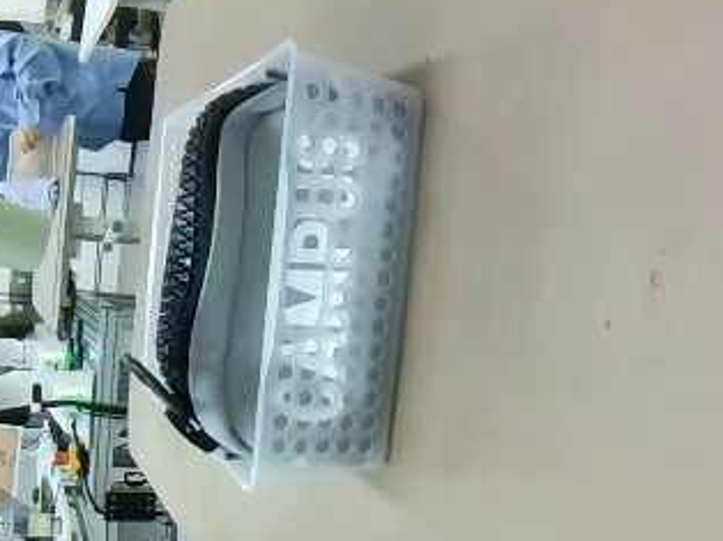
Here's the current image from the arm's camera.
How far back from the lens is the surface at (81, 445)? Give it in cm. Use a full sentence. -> Looking through the camera, the surface at (81, 445) is about 198.3cm away.
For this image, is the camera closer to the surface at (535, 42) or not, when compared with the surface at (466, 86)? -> Yes
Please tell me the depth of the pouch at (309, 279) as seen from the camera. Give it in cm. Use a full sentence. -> Measured from the camera, the pouch at (309, 279) is 39.0cm away.
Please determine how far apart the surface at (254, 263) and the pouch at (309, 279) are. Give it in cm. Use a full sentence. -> The straight-line distance between the surface at (254, 263) and the pouch at (309, 279) is 3.6cm.
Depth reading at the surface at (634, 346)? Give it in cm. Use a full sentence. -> The picture puts the surface at (634, 346) at a depth of 28.1cm.
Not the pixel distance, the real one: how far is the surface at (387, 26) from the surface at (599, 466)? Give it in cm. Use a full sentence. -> The vector from the surface at (387, 26) to the surface at (599, 466) has a length of 30.5cm.
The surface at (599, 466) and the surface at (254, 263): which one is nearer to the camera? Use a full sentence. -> Comparing the surface at (599, 466) and the surface at (254, 263), the smaller distance from the camera belongs to the surface at (599, 466).
